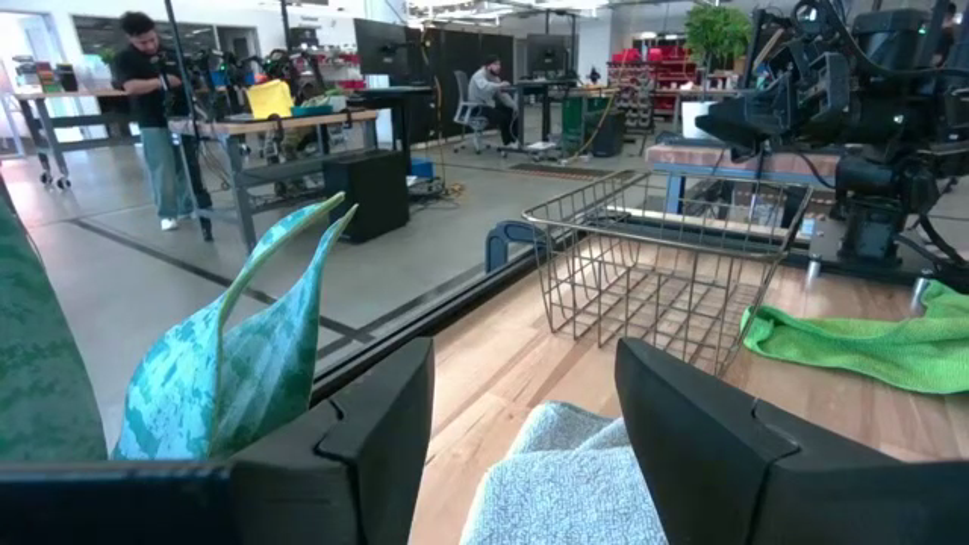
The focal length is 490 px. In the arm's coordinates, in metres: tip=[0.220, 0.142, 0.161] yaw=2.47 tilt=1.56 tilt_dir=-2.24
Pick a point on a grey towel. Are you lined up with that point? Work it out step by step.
Grey towel: pixel (568, 485)
Where the gripper would land if it went straight down: below the picture
Error right in the picture: about 0.027 m
Error up in the picture: about 0.094 m
Picture right, in the arm's axes = (cos(yaw), sin(yaw)) = (cos(2.47), sin(2.47)) = (-0.783, 0.622)
Picture up, in the arm's axes = (-sin(yaw), cos(yaw)) = (-0.622, -0.783)
Move = error right * picture right + error up * picture up = 0.027 * (-0.783, 0.622) + 0.094 * (-0.622, -0.783) = (-0.080, -0.057) m
New position = tip + move = (0.220, 0.142) + (-0.080, -0.057) = (0.140, 0.085) m
Distance to move = sqrt((-0.080)^2 + (-0.057)^2) = 0.098 m
Lined up (within 0.02 m)? 0.098 >= 0.02, so no
